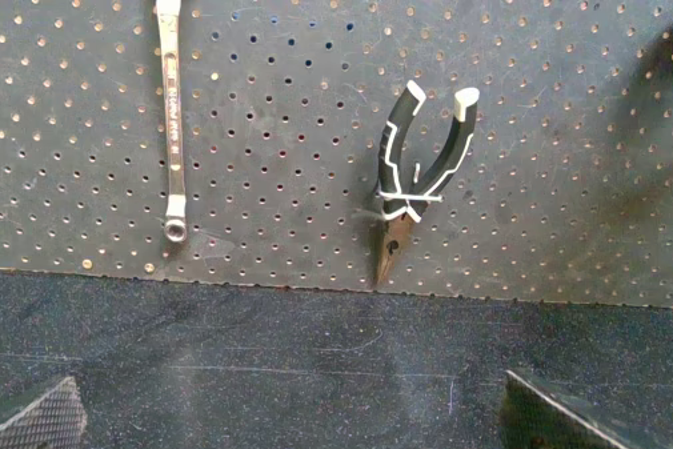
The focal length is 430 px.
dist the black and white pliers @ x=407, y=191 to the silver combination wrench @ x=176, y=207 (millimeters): 180
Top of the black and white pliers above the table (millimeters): 175
